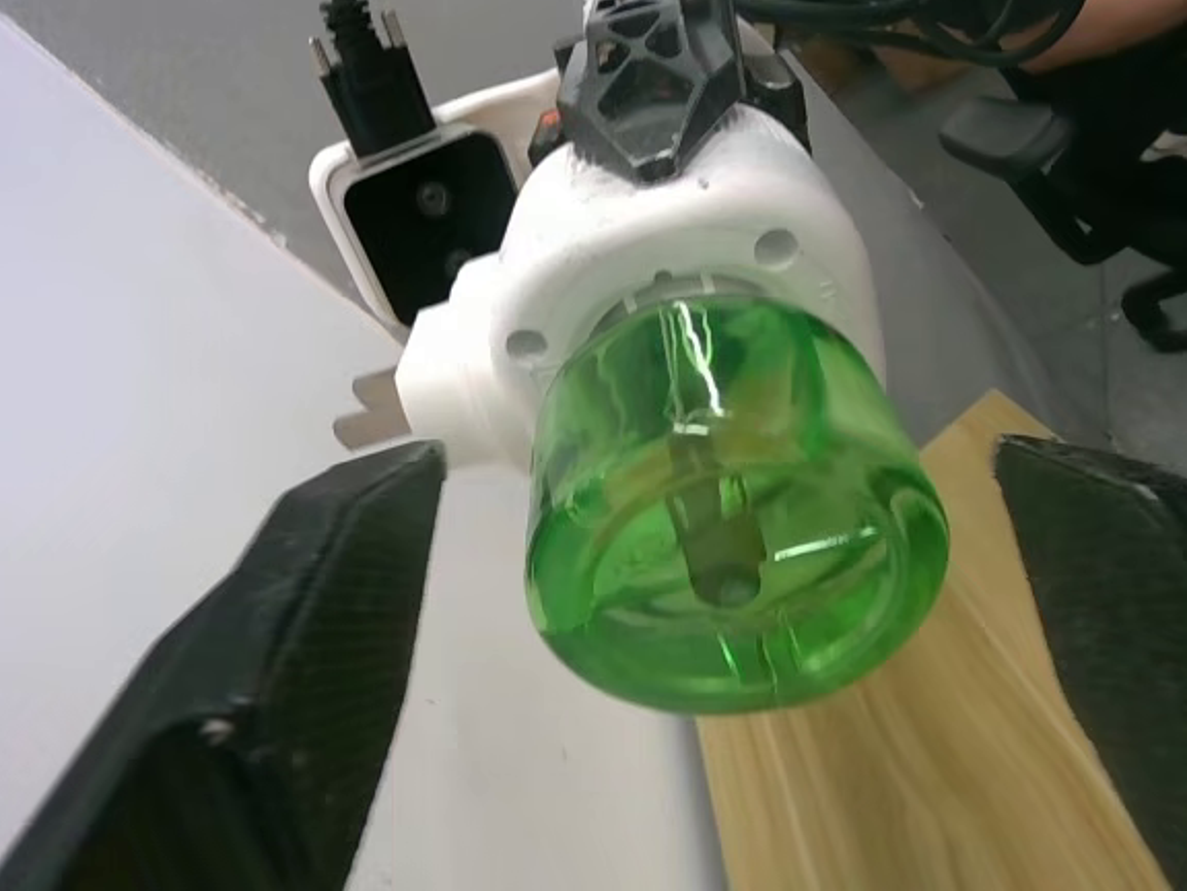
the green bottle how wide
(in millimetres) A rough figure will do. Answer in JSON.

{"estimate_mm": 46}

